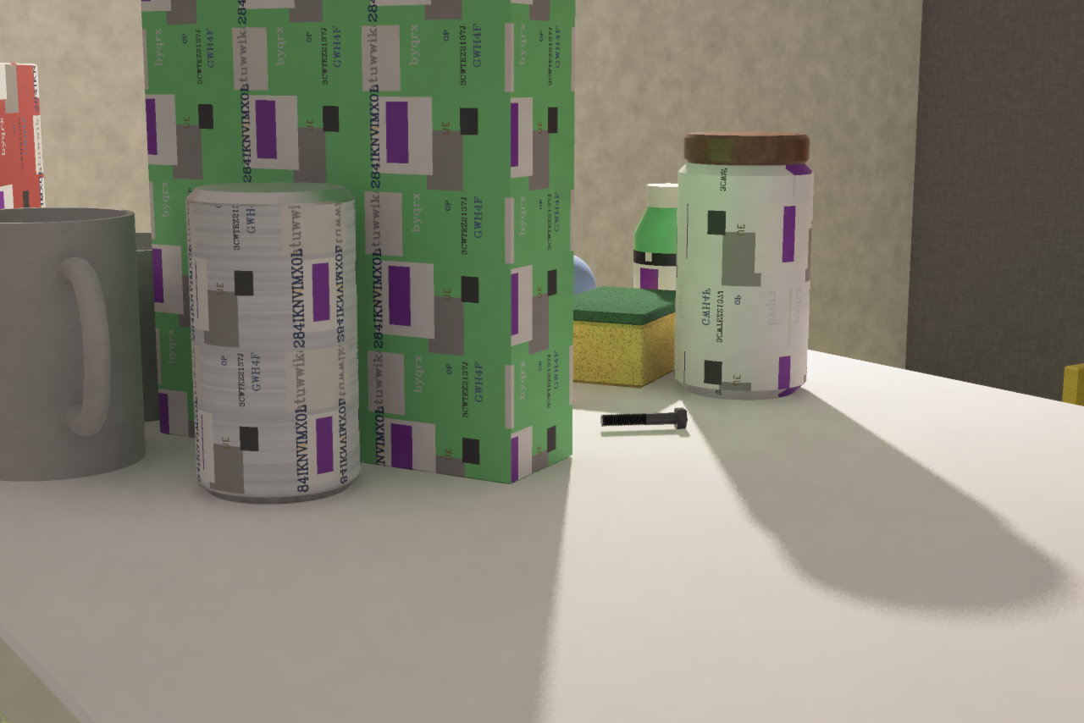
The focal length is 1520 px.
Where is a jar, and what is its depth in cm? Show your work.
Pixel: (743, 264)
Edges: (741, 399), (746, 131)
Size in pixels = √((746 - 741)² + (399 - 131)²) = 268 px
Physical size ≈ 13.7 cm
Depth = focal length · physical size / size in pixels = 1520 · 13.7 / 268 = 77.7 cm
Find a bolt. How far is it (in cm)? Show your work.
Pixel: (648, 419)
Edges: (600, 418), (687, 418)
Size in pixels = 687 - 600 = 87 px
Physical size ≈ 4.1 cm
Depth = focal length · physical size / size in pixels = 1520 · 4.1 / 87 = 71.6 cm
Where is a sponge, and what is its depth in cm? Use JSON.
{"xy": [623, 336], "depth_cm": 81.7}
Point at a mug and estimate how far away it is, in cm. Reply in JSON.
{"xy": [52, 344], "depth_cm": 62.0}
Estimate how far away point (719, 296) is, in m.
0.78
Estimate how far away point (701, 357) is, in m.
0.79
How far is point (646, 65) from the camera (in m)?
4.48
